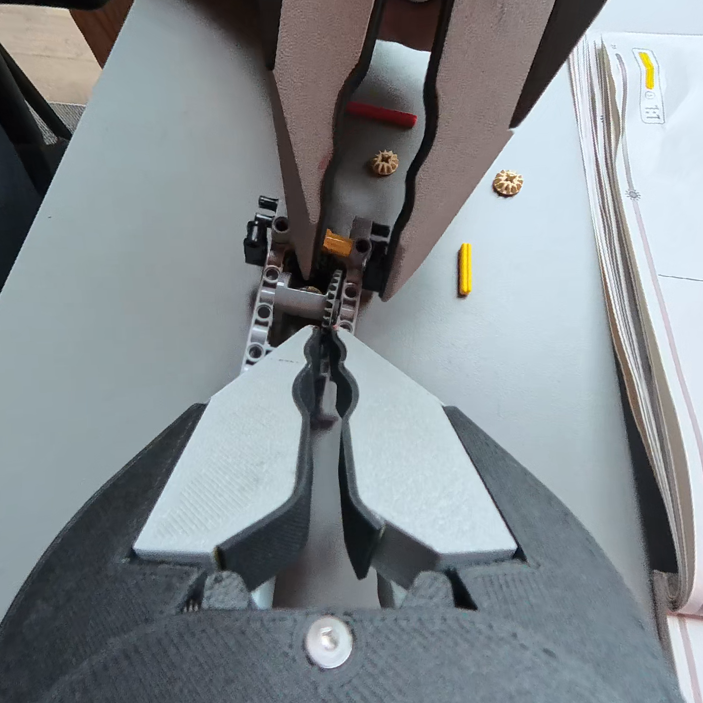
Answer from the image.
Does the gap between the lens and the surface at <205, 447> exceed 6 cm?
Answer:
Yes
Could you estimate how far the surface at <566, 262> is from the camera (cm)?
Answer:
18.1 cm
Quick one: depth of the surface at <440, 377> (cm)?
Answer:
16.2 cm
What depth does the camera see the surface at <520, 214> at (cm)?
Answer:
18.8 cm
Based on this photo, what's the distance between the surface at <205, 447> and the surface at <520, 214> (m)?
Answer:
0.172 m
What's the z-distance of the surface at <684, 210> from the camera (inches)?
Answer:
7.1 in
